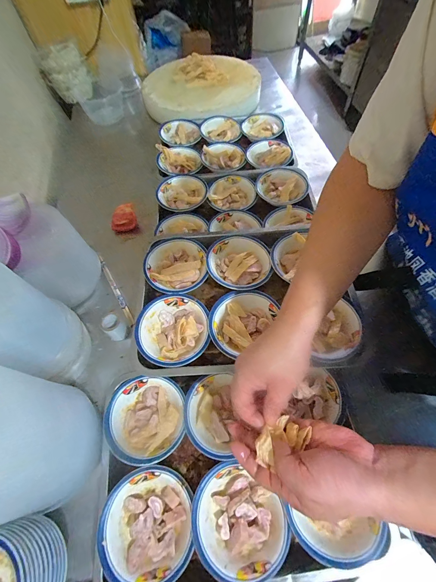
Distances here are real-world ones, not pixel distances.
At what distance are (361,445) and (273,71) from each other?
1.303 m

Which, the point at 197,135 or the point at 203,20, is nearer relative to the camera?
the point at 197,135

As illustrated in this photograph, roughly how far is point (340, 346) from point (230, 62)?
106.3cm

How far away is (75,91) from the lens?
907mm

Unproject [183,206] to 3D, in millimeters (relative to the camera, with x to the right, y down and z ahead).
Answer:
(-86, -209, 661)

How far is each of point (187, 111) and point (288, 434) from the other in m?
0.901

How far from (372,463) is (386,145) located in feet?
1.048

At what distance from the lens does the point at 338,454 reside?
26.5 cm

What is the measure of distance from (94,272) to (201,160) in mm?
423

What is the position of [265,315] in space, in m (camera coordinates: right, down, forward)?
(0.085, 0.044, 0.475)

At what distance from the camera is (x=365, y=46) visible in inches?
65.92

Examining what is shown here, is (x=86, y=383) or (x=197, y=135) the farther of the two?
(x=197, y=135)

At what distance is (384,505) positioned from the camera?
0.787 feet

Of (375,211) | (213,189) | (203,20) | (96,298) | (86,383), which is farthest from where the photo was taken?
(203,20)

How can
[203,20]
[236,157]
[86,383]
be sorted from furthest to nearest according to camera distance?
[203,20]
[236,157]
[86,383]

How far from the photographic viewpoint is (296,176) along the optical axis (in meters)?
0.657

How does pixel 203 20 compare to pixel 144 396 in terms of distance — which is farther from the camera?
pixel 203 20

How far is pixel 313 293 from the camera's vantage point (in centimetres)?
31.2

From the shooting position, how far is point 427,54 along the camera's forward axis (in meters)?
0.215

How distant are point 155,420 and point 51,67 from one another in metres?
1.125

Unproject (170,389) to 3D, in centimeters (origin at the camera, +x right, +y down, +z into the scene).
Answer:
(-7.9, 16.4, 44.6)

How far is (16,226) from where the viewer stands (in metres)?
0.469

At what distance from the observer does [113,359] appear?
521mm
